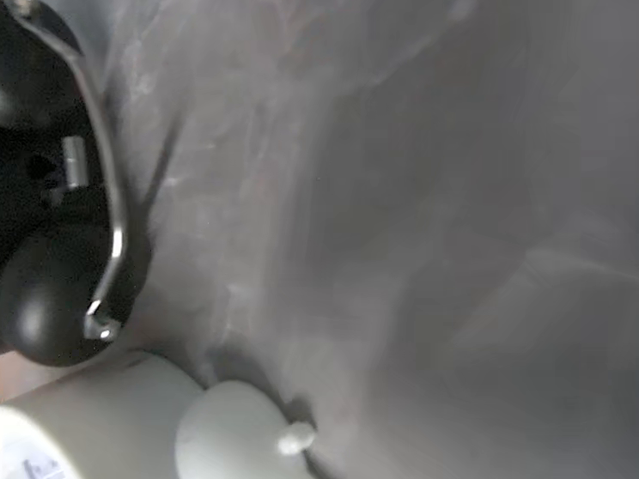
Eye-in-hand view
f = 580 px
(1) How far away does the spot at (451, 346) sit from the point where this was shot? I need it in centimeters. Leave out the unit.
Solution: 10.8
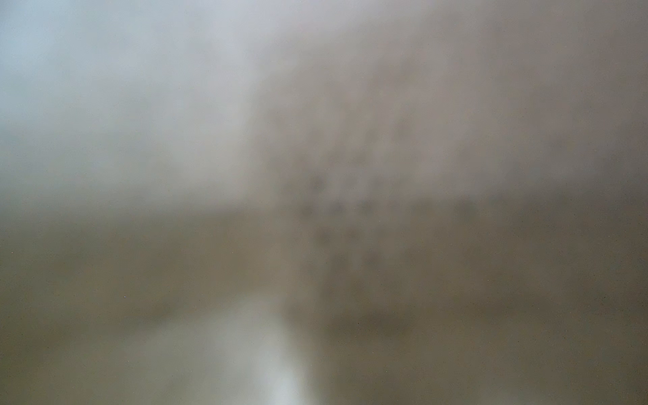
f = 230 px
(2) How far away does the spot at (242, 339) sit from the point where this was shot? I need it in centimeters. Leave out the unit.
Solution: 5.2
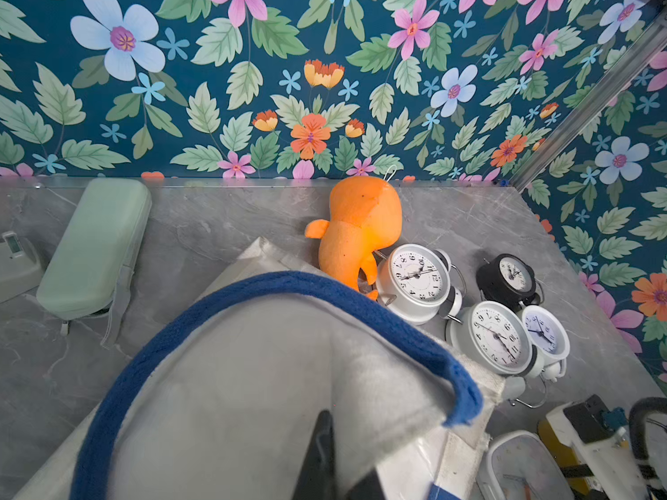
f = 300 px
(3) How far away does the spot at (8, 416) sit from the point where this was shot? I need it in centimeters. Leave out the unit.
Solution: 28.8
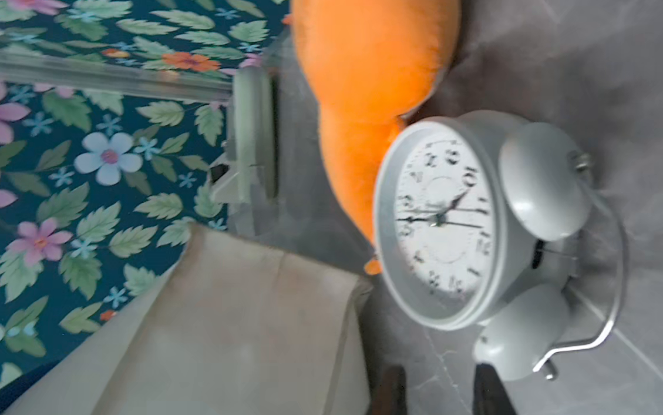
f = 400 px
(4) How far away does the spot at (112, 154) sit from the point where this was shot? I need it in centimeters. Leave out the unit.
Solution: 82.2
